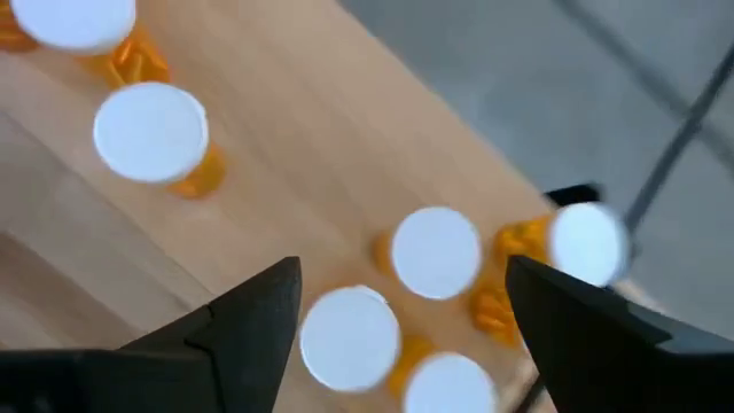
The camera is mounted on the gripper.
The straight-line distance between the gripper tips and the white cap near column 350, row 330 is 7 cm.
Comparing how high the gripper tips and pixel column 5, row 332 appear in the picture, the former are higher.
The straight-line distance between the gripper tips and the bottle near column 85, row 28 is 18 cm.
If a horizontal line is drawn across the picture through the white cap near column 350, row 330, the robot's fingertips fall above it.
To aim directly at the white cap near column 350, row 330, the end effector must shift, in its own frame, down.
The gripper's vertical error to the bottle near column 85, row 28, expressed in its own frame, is 7 cm up.
